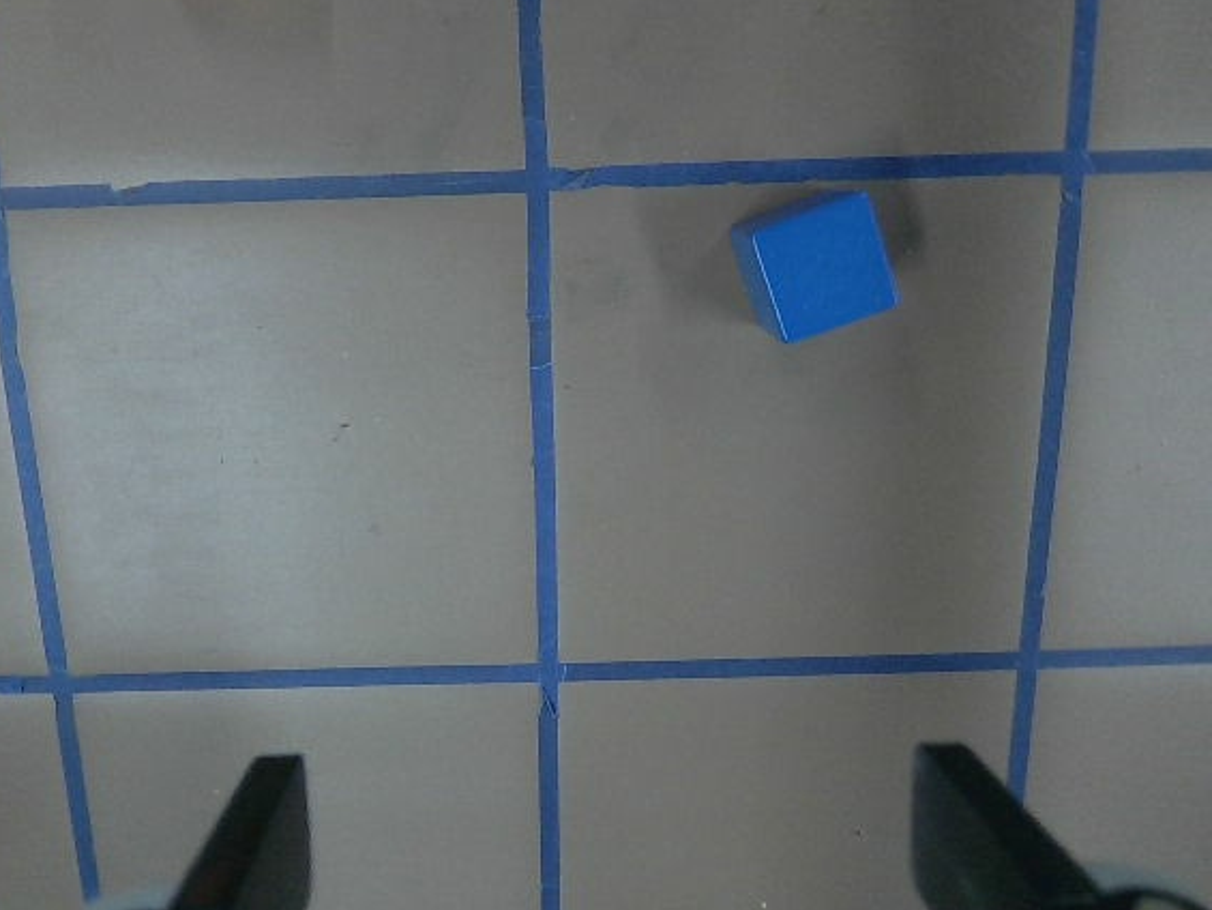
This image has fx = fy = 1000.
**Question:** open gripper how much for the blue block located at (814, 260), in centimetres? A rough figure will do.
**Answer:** 6 cm

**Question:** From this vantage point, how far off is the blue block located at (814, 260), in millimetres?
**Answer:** 400 mm

